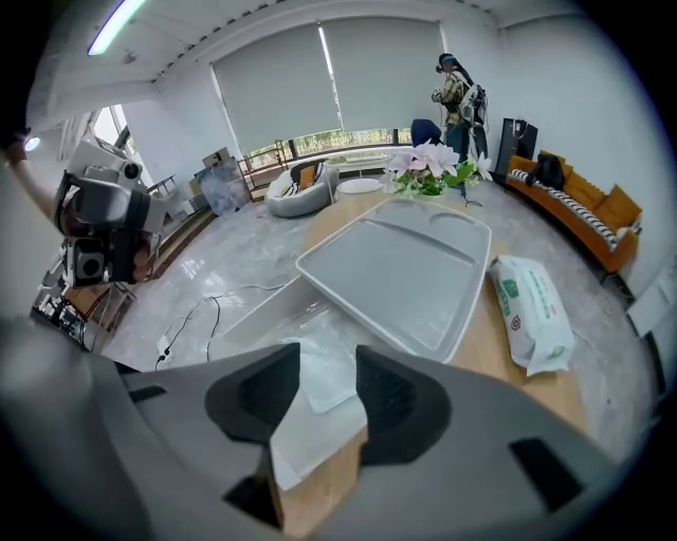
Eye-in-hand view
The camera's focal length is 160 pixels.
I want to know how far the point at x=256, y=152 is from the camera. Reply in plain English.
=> About 2.34 metres.
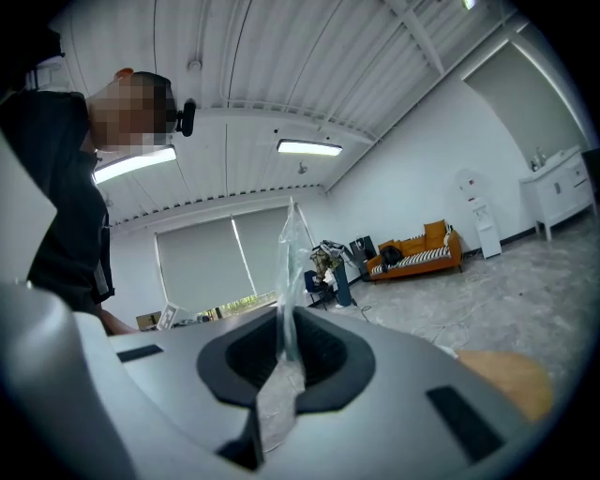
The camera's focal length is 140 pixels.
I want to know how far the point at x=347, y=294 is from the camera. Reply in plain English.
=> About 2.45 metres.
